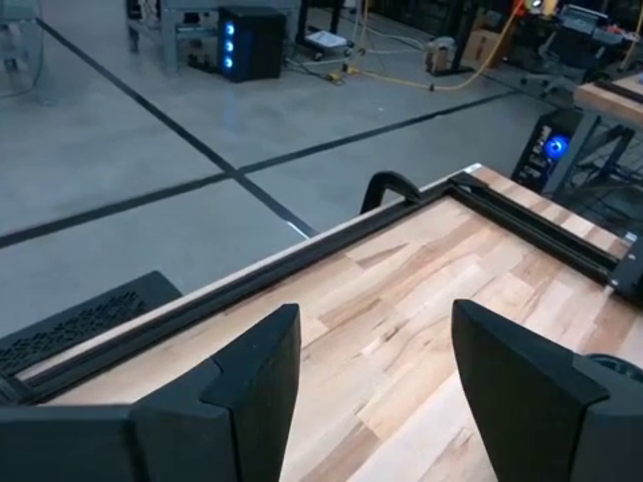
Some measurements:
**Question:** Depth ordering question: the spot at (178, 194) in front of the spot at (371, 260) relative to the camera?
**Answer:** no

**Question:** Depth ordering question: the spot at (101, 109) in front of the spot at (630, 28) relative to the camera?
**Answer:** yes

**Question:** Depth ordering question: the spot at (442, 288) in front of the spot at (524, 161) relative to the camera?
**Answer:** yes

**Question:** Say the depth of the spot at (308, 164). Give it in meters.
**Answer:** 2.60 metres

